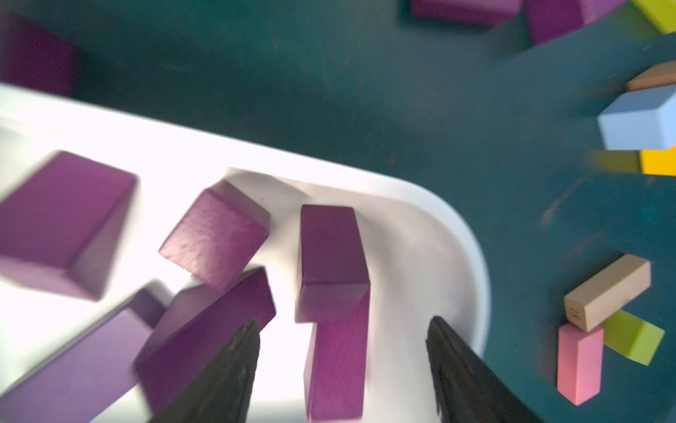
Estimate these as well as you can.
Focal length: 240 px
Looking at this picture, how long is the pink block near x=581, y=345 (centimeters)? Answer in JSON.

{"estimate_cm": 6.2}

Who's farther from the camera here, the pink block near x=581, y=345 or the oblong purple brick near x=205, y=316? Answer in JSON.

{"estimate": "pink block"}

